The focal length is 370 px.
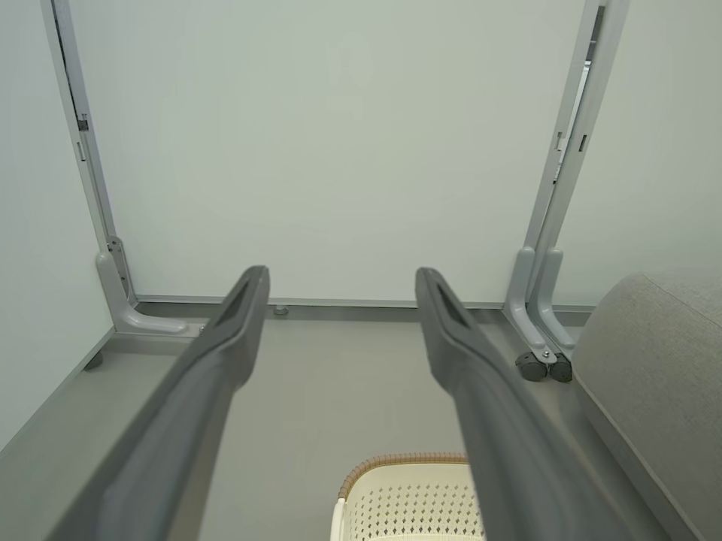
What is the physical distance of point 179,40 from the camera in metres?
0.690

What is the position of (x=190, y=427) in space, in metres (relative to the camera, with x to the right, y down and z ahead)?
(-0.032, 0.029, 0.064)

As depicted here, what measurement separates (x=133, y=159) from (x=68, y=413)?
0.564 m

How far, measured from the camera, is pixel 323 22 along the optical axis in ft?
2.300

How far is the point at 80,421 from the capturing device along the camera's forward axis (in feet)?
2.165

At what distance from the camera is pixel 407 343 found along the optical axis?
97.3 centimetres

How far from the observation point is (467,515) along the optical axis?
525 mm

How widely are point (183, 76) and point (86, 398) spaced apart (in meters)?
0.711

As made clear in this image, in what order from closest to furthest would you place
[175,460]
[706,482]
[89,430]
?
[175,460], [706,482], [89,430]

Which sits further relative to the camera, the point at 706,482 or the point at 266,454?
the point at 266,454

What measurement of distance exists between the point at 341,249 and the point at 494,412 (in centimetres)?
85.0

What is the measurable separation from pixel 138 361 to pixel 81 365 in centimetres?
15.4

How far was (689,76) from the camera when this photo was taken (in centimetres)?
78.9

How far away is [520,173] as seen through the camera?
0.865 metres

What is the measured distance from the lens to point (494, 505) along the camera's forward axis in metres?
0.067

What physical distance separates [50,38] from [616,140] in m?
1.137

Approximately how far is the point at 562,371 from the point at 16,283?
1.081 meters

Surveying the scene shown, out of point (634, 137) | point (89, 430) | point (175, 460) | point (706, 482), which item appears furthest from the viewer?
point (634, 137)

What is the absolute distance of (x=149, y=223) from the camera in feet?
2.784

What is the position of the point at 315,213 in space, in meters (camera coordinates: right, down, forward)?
(-0.109, -0.137, 0.871)

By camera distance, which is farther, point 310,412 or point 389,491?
point 310,412

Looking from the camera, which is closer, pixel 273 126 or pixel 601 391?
pixel 601 391

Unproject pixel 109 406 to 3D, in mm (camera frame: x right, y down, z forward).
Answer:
(-528, 286, 702)
